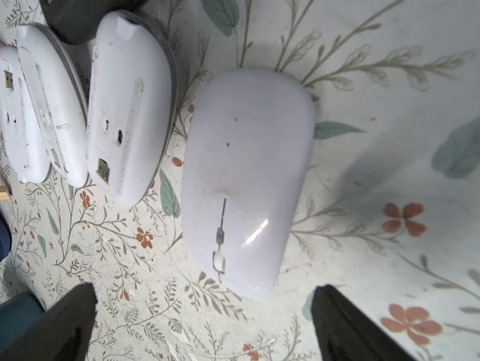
### How big is the sideways gap from the hand to the loose mouse at pixel <245, 177>, and which way? Answer in centimeters. Just the number. Positive means right.
1.6

### Along the gripper's pointing direction, would the loose mouse at pixel <245, 177> lie beyond a 1 centimetre advance? Yes or no?
yes

### Which way, up or down in the wrist camera picture, should the jaws move so they point straight at the loose mouse at pixel <245, 177>?
up

